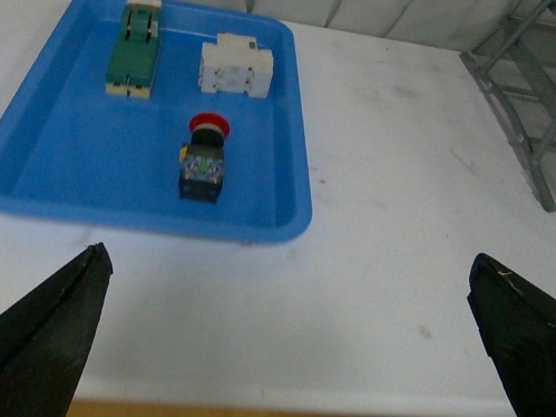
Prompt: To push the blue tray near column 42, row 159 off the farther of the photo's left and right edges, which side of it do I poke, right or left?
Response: left

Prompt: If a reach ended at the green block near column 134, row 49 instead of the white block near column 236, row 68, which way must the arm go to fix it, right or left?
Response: right

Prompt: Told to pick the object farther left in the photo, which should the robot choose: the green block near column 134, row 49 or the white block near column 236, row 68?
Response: the green block

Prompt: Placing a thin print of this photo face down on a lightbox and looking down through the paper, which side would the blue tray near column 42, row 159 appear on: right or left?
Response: right

